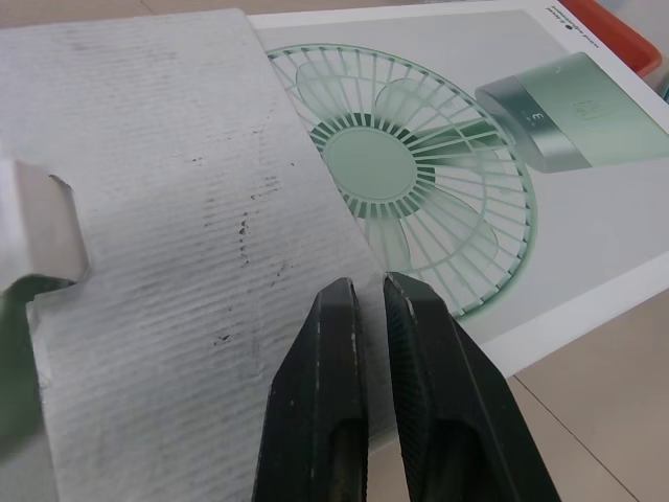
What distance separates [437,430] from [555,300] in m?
0.076

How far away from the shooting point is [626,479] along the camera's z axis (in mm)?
185

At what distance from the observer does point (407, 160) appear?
13.5 cm

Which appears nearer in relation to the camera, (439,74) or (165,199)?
(165,199)

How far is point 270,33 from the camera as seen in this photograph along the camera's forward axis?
0.491 feet

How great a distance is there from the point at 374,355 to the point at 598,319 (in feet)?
0.233

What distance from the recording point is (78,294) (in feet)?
0.295

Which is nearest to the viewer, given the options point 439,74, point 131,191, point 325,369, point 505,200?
point 325,369

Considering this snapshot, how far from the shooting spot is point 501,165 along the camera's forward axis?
0.461ft

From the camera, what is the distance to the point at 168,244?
0.102m

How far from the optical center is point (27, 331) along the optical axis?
0.087m

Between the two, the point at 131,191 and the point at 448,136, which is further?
the point at 448,136

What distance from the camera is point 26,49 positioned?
0.121 m

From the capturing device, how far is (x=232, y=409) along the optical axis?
0.087m

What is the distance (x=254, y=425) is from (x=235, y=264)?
38 mm

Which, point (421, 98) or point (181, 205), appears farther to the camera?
point (421, 98)

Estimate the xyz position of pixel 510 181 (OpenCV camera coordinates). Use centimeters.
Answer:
(5.9, -2.4, 13.7)

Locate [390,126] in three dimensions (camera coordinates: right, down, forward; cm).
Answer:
(1.9, -4.4, 14.0)

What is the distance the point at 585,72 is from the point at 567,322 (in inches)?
5.02

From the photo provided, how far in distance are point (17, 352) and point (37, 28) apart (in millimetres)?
100

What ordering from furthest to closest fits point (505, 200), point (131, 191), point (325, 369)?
point (505, 200)
point (131, 191)
point (325, 369)

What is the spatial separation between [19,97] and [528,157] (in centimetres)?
16.2

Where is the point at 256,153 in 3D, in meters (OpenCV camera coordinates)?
(-0.022, -0.029, 0.119)
